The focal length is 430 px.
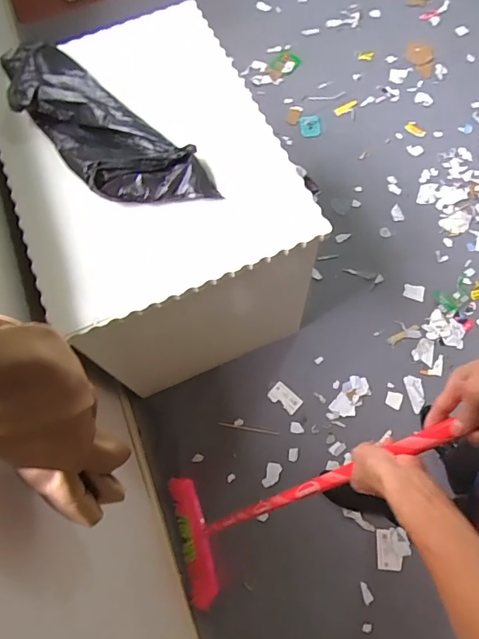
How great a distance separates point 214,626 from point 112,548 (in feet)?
1.117

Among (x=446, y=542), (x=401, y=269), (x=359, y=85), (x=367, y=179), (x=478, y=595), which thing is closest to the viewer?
(x=478, y=595)

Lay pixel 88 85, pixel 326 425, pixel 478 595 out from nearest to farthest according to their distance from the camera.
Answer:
pixel 478 595
pixel 88 85
pixel 326 425

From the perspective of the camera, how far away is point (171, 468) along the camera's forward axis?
1.296 m

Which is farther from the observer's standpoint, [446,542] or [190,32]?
[190,32]

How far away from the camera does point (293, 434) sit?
4.376ft

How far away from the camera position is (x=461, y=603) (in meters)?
0.365

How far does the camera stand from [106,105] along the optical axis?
96.3 centimetres

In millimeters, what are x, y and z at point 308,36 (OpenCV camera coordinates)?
(322, -1321, 2033)

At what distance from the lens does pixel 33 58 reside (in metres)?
1.025

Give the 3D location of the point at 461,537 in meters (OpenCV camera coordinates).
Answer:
(0.211, 0.208, 0.411)

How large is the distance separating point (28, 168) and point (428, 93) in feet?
5.354

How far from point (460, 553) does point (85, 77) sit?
3.842 ft

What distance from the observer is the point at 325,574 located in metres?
1.199

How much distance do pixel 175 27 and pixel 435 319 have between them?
1158mm

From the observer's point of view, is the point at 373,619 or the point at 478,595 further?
the point at 373,619

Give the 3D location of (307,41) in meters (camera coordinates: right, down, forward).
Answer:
(0.313, -1.287, 2.019)

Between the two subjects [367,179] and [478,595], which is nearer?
[478,595]

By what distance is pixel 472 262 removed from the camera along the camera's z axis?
4.962 feet

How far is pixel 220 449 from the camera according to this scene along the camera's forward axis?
1322 mm

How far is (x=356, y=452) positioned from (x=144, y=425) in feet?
2.995

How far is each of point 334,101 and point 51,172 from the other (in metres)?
1.350

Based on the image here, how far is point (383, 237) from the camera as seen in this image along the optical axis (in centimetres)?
157.9
